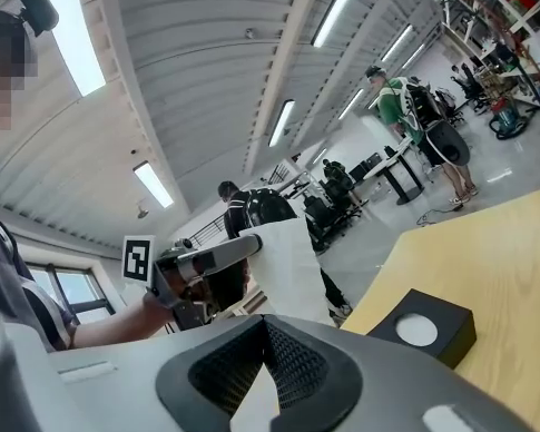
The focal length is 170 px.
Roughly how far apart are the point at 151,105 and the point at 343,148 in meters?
5.08

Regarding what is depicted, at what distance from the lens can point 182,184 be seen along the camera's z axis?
115.96 inches

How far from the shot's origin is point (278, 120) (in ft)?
9.32

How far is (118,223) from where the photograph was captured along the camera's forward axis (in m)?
2.31

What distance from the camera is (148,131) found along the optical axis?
1437mm

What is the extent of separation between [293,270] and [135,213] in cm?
332.8

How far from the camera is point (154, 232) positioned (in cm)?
346.0

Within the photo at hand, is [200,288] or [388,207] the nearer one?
[200,288]

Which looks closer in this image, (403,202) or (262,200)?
(262,200)

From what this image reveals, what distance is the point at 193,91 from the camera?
1633 mm

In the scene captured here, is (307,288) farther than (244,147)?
No

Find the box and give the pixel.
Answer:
(421,334)

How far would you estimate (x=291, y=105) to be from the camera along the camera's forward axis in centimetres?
260.8

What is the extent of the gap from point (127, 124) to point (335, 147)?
5214mm

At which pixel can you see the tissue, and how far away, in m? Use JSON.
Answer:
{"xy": [291, 265], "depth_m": 0.204}

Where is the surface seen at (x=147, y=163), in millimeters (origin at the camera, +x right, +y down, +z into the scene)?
(-1337, -604, 1576)

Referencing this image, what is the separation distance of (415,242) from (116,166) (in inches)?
104.92

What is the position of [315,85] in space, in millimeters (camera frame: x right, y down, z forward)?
(972, -2794, 3074)

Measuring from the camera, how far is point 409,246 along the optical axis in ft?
1.32
